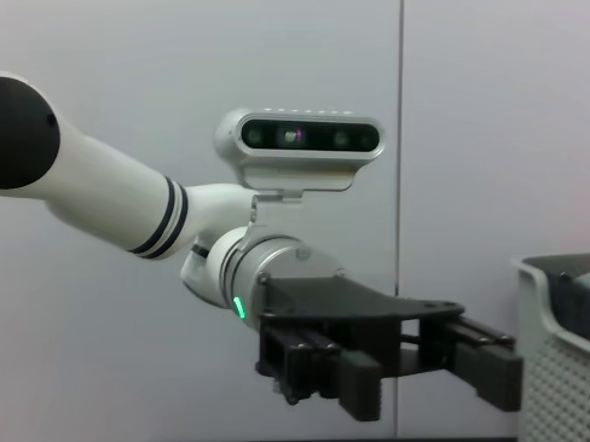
**What is the true 3D distance from the surface at column 42, row 317 to the storage box at column 588, row 412?
A) 0.49 m B) 0.29 m C) 0.17 m**
A

**What is the distance between the camera and the surface at column 106, row 278?
A) 0.32 m B) 0.48 m C) 0.71 m**
C

**Depth estimate for the surface at column 165, row 53, please.
A) 0.68 m B) 0.36 m**
A

**Say the depth of the surface at column 314, row 98.
A) 0.27 m B) 0.43 m C) 0.17 m D) 0.69 m**
D

**Find the depth of the storage box at column 588, row 412.
A) 0.52 m B) 1.91 m C) 3.66 m D) 0.99 m**
A

**What distance separates the surface at column 505, row 314 from the camera?
A) 1.13 m B) 0.74 m**
B

